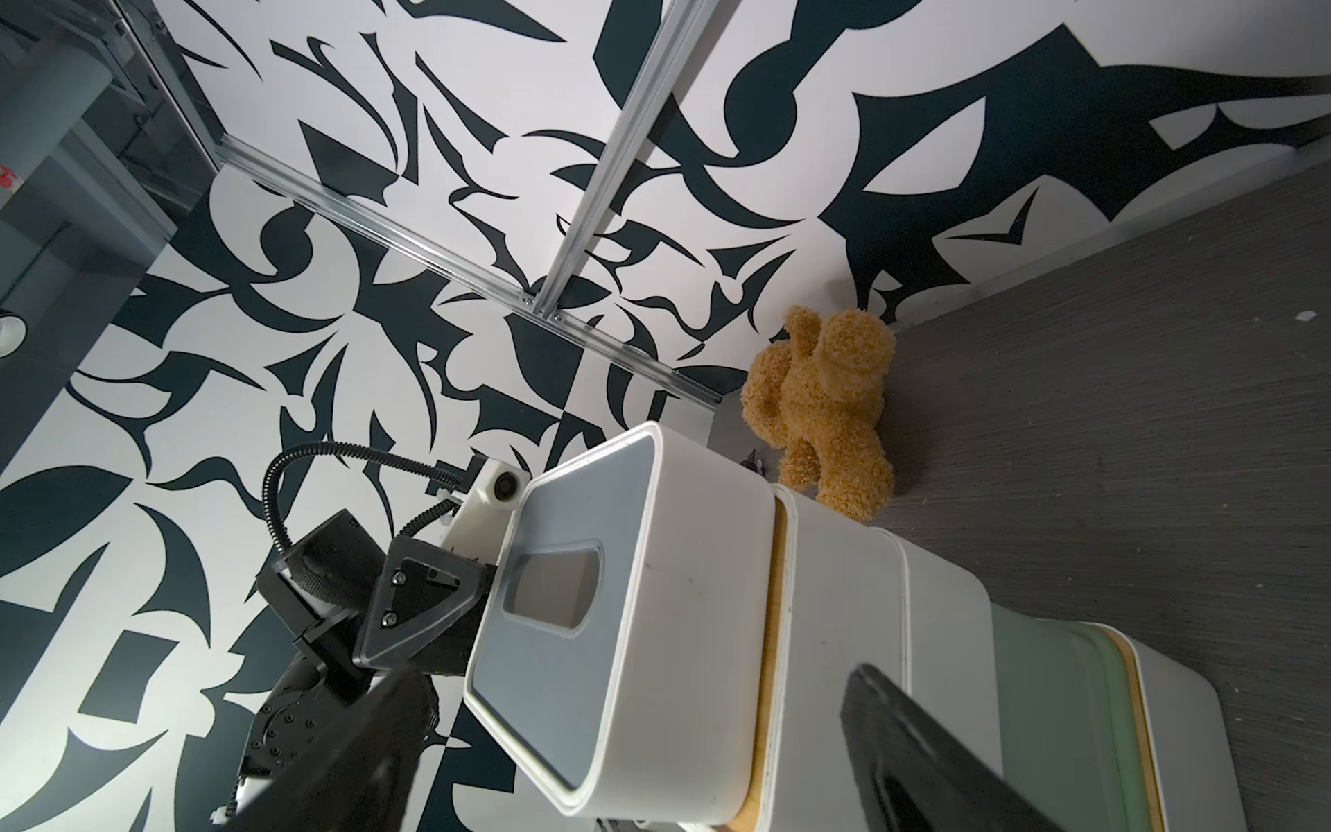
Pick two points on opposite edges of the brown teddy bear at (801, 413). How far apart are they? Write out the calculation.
Real size ≈ 18.4 cm
Endpoints: (743, 413), (880, 414)
Size in the image = √((880 − 743)² + (414 − 413)²) = 137 px
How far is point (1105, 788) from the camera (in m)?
0.218
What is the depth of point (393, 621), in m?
0.261
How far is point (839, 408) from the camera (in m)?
0.538
